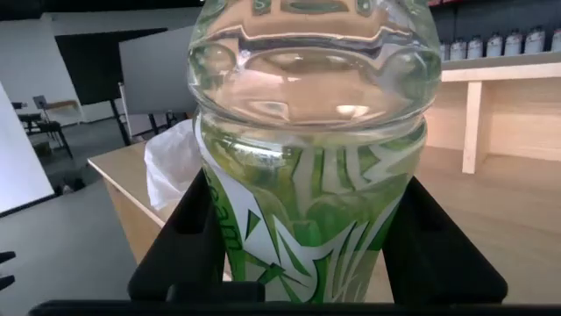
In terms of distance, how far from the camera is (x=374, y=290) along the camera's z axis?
0.30 m

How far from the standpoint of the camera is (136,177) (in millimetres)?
804

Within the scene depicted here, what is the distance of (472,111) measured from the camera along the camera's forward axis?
1.498 ft

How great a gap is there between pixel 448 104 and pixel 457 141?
0.258 feet

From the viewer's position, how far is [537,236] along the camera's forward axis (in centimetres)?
33.5

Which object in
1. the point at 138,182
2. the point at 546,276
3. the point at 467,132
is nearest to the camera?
the point at 546,276

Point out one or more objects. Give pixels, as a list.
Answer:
- bottle (306,132)

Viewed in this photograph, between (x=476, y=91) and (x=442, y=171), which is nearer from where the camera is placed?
(x=476, y=91)

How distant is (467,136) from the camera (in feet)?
1.56

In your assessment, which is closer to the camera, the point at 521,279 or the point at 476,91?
the point at 521,279

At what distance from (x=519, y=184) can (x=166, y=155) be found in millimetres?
634

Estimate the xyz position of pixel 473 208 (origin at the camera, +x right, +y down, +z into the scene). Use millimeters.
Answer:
(277, 73, 406)

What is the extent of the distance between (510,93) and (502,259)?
299mm

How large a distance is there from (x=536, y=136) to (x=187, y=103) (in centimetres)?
101.2

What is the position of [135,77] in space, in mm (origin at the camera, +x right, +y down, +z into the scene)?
(-657, -364, 1307)

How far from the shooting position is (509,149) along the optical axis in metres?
0.50

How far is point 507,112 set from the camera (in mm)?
483

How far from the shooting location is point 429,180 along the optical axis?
19.74 inches
